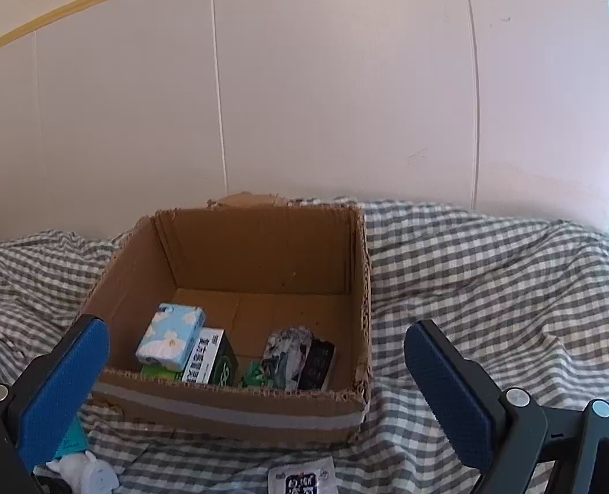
Q1. What's the camera's distance to the spot at (113,309)? A rough figure will do. Reply in plain English.
A1. About 35 cm from the camera.

Q2. Tell me: the spot at (86,17) or the spot at (223,346), which is nearer the camera? Reply in plain English.
A2. Looks like the spot at (223,346).

Q3. the spot at (367,342) vs the spot at (498,0), which is further away
Reply in plain English.
A3. The spot at (498,0) is the more distant one.

Q4. How far off is the spot at (55,257) from whoever took this picture? A rough figure will do. Reply in plain English.
A4. Roughly 50 cm from the viewpoint.

Q5. the depth at the spot at (517,150)? A rough figure will do. Reply in plain English.
A5. 48 cm.

